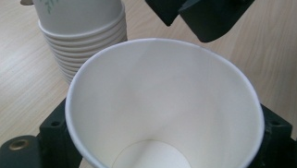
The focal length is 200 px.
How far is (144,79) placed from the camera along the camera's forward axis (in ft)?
0.31

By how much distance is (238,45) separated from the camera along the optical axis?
0.30 meters

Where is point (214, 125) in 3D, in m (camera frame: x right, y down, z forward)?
(0.030, 0.019, 0.091)

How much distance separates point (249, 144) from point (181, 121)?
0.149ft

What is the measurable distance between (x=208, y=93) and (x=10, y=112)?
0.751 ft

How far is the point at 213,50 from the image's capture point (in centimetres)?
29.2

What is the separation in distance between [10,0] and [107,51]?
0.47m

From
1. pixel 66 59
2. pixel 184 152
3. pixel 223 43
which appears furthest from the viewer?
pixel 223 43

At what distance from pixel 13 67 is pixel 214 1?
289 millimetres

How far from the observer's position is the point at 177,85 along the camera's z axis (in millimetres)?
97

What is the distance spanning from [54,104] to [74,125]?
0.621 feet

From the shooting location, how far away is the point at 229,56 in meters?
0.28

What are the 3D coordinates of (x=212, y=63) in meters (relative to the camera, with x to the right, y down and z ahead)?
(0.026, -0.009, 0.085)

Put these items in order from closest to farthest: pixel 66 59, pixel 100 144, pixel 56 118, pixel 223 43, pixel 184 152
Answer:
1. pixel 56 118
2. pixel 100 144
3. pixel 184 152
4. pixel 66 59
5. pixel 223 43

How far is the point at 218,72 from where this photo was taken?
0.09 m

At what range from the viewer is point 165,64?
0.304 ft

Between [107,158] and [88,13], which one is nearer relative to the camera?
[107,158]

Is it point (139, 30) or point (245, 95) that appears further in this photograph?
point (139, 30)

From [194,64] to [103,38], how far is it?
0.292 ft

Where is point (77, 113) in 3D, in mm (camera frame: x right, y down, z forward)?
(-25, 10, 69)

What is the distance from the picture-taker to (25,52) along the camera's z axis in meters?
0.29

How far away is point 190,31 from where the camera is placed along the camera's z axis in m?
0.33

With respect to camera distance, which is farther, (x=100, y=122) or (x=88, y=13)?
(x=88, y=13)
